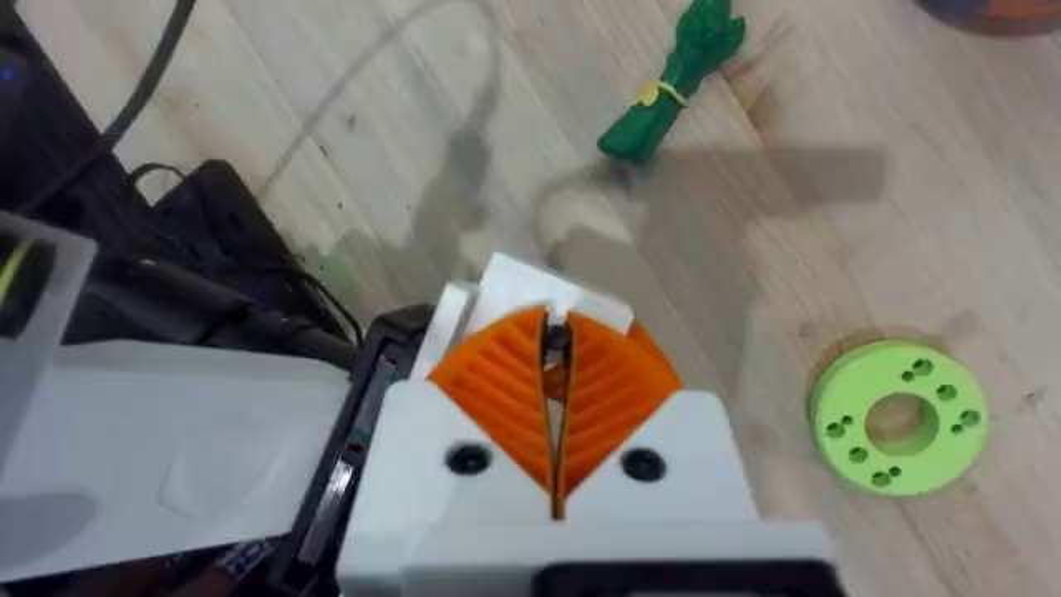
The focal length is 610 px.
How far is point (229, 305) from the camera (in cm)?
22.5
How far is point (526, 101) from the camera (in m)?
0.367
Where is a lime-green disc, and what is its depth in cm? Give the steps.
Location: (904, 465)
Edges: (898, 340), (898, 495)
Size in pixels = 495 - 340 = 155 px
Actual size ~ 9.2 cm
Distance from the camera = focal length * actual size / size in pixels = 610 * 9.2 / 155 = 36.2 cm
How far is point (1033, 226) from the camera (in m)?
0.328
